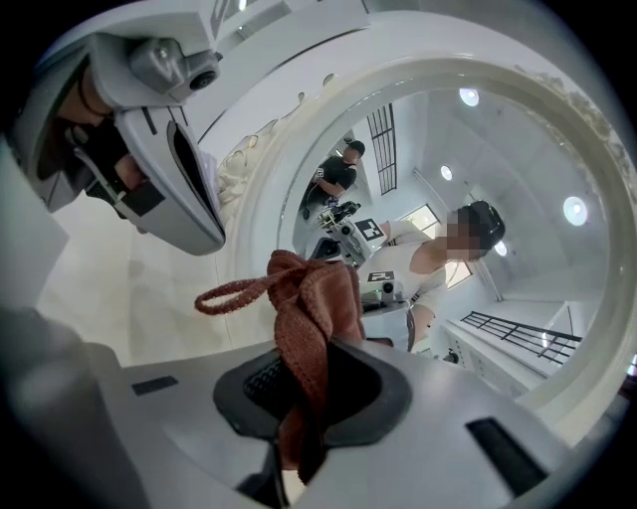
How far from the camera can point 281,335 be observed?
8.0 cm

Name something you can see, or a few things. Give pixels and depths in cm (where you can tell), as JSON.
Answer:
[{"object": "glass", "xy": [479, 170]}, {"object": "cloth", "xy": [314, 302], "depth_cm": 9.4}]

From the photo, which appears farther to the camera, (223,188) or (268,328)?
(223,188)

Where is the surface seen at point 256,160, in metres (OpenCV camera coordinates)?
(-0.096, -0.153, 0.199)

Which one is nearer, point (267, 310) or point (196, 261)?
point (267, 310)

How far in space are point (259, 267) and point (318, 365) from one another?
4.47 inches

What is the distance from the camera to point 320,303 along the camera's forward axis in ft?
0.319

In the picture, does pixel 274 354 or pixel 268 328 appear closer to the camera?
pixel 274 354

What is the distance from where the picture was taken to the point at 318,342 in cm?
8.3

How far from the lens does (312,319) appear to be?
9.1cm

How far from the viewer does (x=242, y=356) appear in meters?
0.065

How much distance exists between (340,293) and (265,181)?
5.94 inches

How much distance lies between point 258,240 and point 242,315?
0.086m

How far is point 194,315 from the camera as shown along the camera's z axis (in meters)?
0.150

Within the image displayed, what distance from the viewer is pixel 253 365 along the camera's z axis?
0.059 metres

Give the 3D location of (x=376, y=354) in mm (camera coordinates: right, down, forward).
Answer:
(30, 49, 67)

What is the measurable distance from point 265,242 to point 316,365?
0.131 meters

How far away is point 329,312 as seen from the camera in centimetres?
10.2
